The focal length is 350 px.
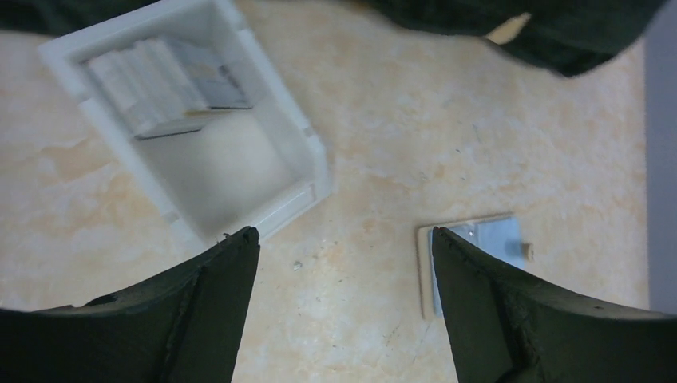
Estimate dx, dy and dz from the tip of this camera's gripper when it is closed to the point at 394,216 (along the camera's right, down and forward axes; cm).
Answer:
(5.5, 0.8, 22.6)

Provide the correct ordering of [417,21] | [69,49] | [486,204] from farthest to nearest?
[486,204], [417,21], [69,49]

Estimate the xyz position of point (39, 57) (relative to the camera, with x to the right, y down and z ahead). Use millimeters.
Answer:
(-232, -102, 260)

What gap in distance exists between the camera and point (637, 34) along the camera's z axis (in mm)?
406

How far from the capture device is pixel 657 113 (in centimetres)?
58.2

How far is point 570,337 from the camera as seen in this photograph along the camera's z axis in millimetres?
59

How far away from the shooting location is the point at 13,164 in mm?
251

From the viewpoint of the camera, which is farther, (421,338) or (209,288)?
(421,338)

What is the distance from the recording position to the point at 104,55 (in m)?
0.214

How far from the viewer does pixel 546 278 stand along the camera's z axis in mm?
464

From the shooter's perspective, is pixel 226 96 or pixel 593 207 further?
pixel 593 207

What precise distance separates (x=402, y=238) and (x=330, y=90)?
0.175 m

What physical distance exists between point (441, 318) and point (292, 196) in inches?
9.22

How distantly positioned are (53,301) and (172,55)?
20.3 cm

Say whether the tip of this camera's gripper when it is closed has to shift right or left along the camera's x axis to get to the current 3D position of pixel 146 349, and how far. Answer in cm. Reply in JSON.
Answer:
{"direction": "left", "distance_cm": 3.8}

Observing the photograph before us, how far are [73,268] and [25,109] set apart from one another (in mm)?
124

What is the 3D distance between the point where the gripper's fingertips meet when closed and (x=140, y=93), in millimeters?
170

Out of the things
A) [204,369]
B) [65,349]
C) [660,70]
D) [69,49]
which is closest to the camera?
[65,349]

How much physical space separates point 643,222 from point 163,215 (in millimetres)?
702

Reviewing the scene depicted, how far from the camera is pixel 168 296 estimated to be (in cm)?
7.5

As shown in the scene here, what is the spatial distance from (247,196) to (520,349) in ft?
0.890

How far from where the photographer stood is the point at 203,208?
0.298 m

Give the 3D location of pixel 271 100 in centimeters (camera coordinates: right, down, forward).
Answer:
(-5.5, -7.0, 26.3)

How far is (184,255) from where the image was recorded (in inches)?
11.47

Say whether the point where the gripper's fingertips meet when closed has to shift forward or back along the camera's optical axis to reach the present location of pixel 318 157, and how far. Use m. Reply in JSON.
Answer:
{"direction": "forward", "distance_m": 0.116}

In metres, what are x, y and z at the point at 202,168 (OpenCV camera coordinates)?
(-0.123, -0.020, 0.299)
